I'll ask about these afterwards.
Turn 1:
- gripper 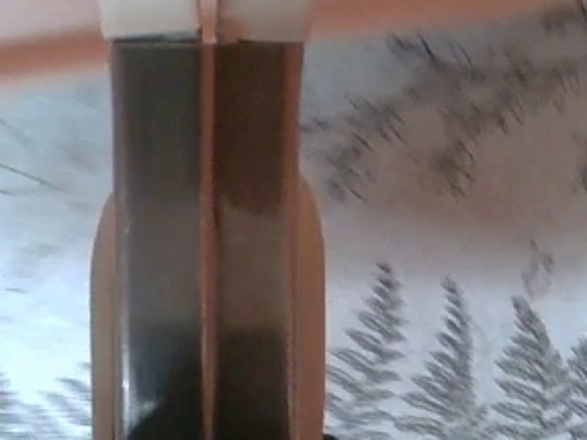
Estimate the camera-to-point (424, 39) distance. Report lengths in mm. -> Roughly 141 mm.
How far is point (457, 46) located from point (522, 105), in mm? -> 16 mm
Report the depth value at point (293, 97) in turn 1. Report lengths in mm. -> That's 67 mm.
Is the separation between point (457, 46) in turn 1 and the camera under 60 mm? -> No.
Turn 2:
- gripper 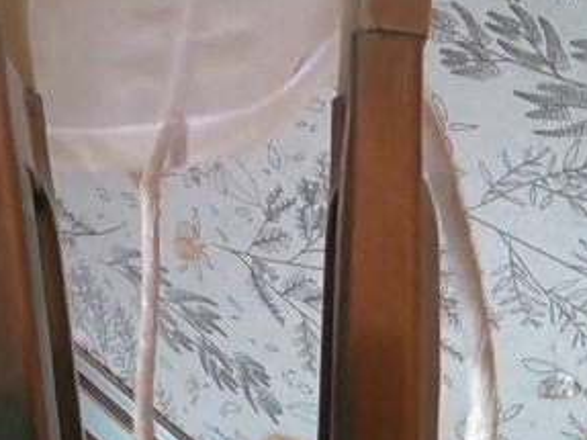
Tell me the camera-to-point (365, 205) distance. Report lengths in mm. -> It's about 79 mm away.
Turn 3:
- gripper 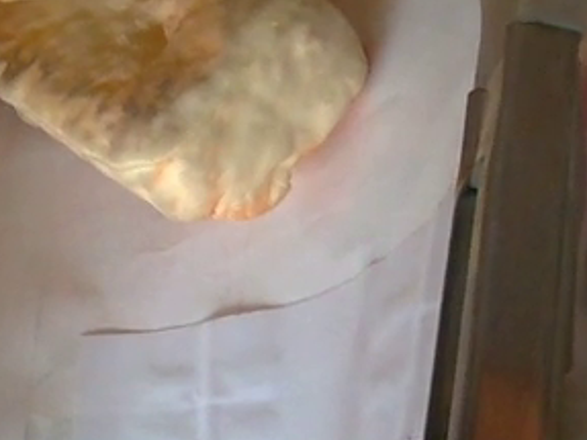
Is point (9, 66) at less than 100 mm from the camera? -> No.
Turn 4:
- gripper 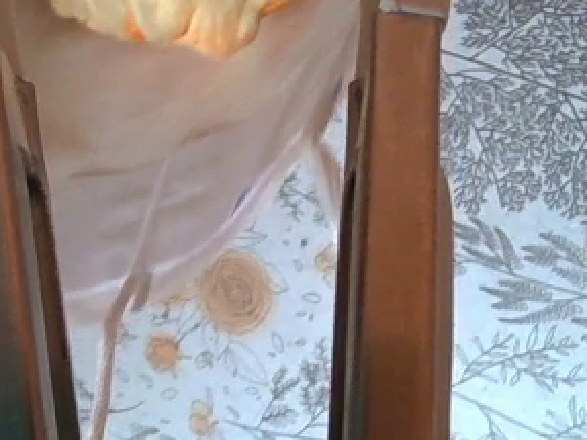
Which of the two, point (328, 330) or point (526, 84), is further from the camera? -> My answer is point (328, 330).
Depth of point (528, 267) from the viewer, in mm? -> The camera is 301 mm from point (528, 267).
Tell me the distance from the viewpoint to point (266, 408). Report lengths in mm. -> Close to 364 mm.
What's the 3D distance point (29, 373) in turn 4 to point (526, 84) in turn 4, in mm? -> About 251 mm apart.
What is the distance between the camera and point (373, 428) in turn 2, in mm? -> Roughly 76 mm.
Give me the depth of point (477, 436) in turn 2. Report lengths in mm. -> 290 mm from the camera.
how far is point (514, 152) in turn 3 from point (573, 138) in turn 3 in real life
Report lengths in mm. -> That's roughly 7 mm.
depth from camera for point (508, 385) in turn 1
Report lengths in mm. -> It's roughly 154 mm from the lens.
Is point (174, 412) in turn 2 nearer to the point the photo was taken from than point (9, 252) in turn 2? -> No.
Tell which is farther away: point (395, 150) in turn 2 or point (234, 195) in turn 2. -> Point (234, 195) in turn 2, I'd say.
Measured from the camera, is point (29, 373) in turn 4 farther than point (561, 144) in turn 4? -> No.
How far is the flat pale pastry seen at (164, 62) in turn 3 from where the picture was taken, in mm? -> It's roughly 173 mm from the lens.
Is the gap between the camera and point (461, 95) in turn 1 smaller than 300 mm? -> Yes.
